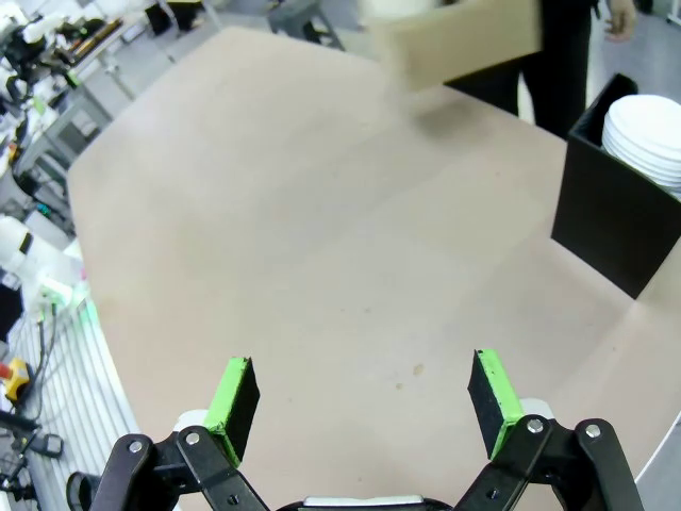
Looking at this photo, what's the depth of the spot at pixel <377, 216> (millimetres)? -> 428 mm.
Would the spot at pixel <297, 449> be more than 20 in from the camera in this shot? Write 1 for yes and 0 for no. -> 0
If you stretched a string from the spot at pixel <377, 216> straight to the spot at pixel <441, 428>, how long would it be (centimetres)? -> 23.4 cm.
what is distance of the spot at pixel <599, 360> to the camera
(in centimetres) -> 27.8 cm.
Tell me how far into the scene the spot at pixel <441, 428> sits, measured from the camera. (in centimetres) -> 30.2 cm.
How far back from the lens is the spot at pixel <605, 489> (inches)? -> 2.4 in.
